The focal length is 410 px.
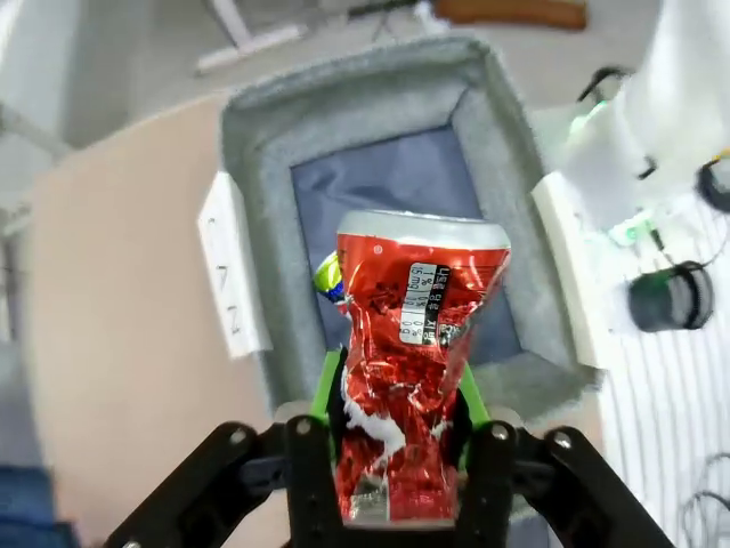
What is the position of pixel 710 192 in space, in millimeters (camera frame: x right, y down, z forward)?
(525, -133, 464)

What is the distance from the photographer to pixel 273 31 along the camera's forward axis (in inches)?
48.37

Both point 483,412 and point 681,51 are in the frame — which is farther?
point 681,51

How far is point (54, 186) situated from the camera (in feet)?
1.371

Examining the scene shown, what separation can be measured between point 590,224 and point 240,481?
514 millimetres

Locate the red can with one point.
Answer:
[413,343]

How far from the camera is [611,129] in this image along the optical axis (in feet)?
1.113

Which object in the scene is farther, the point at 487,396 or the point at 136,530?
the point at 487,396

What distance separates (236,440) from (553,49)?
56.47 inches

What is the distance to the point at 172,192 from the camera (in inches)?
15.43

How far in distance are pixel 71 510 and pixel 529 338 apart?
0.542m

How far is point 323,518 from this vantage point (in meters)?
0.076

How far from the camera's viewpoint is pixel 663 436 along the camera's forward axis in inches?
17.30

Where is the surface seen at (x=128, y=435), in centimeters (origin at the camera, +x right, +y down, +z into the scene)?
(-24.4, 16.0, 35.8)

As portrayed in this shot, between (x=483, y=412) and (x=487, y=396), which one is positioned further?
(x=487, y=396)

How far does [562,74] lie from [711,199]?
0.818 meters

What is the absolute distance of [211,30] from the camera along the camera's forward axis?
1285 mm

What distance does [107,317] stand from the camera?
0.379 m
